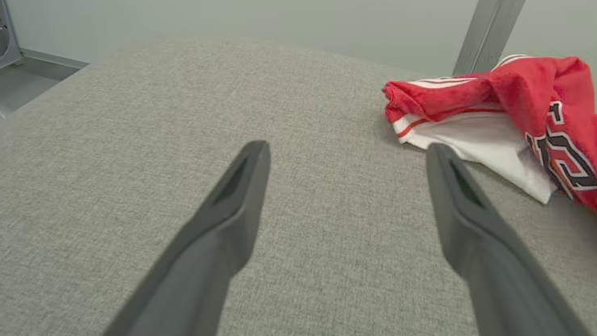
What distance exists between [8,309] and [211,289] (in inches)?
6.67

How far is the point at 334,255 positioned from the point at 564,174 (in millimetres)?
156

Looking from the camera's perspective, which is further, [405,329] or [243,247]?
[405,329]

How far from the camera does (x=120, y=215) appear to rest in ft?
0.762

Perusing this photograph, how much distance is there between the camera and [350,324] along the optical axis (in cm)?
19.3

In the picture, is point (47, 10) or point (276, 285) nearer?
point (276, 285)

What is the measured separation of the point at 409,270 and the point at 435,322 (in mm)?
29

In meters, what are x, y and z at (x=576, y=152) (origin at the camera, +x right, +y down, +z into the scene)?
(0.171, -0.009, 0.225)

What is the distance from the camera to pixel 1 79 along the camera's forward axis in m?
0.955

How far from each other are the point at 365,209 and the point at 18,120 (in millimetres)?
269

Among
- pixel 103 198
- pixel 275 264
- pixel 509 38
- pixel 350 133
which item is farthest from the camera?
pixel 509 38

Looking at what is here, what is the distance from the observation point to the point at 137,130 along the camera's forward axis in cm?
29.2

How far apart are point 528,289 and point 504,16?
70.4cm

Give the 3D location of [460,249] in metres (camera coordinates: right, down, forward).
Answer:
(0.033, 0.017, 0.080)

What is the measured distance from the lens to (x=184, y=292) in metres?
0.070

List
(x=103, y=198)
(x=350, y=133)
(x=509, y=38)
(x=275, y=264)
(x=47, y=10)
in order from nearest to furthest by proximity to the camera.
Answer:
(x=275, y=264), (x=103, y=198), (x=350, y=133), (x=509, y=38), (x=47, y=10)

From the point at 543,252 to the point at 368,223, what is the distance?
108mm

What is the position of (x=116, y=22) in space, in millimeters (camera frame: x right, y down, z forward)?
(-383, -307, 833)

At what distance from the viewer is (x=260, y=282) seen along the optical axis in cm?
20.6

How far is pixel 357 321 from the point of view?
0.194 meters

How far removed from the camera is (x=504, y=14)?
2.045 feet

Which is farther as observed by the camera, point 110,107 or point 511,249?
point 110,107

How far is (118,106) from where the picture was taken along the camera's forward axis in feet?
1.037
